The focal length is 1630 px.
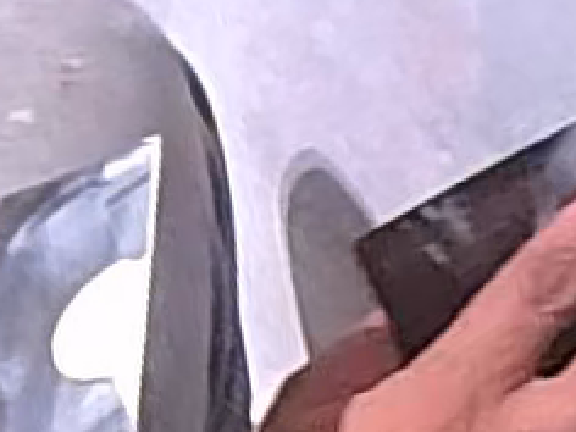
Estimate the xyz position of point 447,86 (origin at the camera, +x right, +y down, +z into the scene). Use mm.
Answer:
(51, -41, 521)

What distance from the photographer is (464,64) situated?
0.50 meters

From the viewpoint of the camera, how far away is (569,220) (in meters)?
0.41

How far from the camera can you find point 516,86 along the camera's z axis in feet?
1.58

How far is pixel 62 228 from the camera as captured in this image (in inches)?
15.20

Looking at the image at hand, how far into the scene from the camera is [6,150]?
46.5cm

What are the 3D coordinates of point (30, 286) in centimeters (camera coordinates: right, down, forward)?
(-6.1, 1.7, 38.5)

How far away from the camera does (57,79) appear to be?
1.558 ft

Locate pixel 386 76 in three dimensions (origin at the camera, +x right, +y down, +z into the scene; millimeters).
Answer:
(33, -47, 548)

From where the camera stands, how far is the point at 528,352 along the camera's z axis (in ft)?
1.34

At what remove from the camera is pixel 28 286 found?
385 millimetres

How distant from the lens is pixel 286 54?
0.60 m
